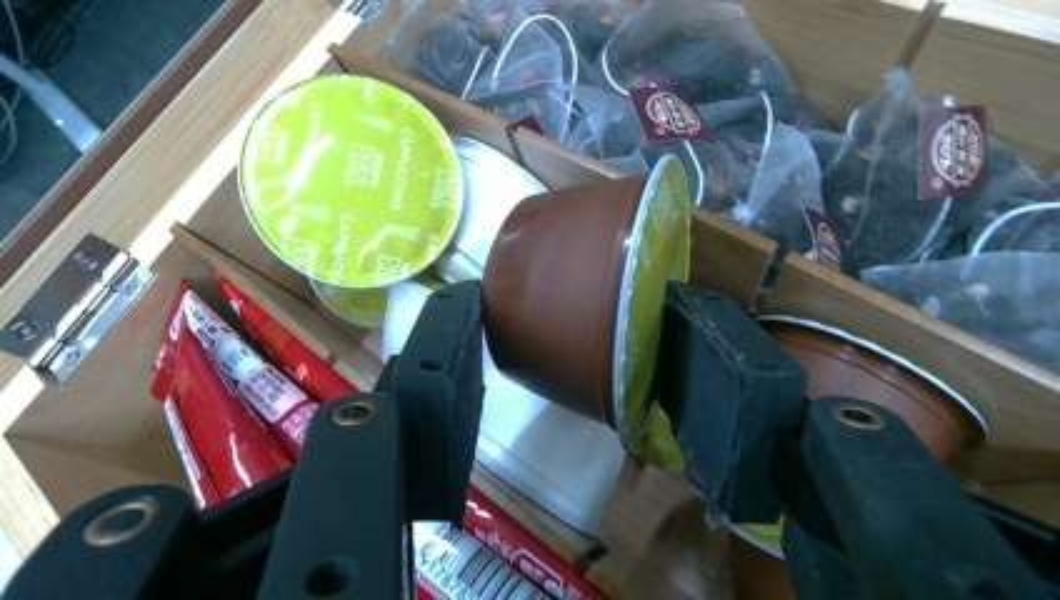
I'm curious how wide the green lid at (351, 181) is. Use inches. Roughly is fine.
2 inches.
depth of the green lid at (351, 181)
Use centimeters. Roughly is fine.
13 centimeters.
